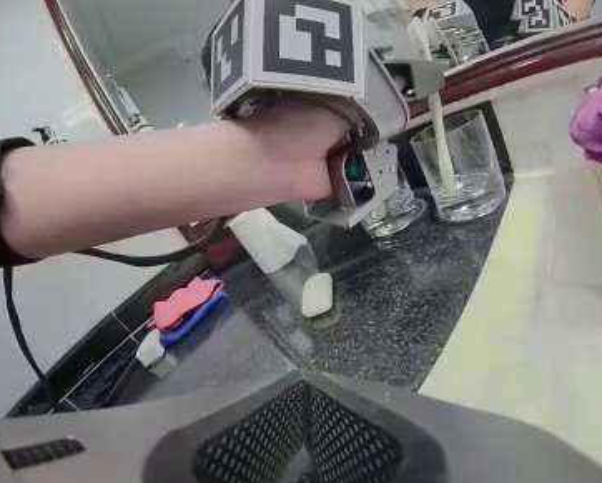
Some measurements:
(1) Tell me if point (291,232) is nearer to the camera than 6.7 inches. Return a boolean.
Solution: False
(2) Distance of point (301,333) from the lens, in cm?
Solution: 23.3 centimetres
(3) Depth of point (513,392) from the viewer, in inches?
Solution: 3.6 inches
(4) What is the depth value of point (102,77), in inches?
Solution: 16.5 inches
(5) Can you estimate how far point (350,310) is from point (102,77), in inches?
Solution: 26.9 inches
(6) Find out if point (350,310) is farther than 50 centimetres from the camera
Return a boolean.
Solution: False
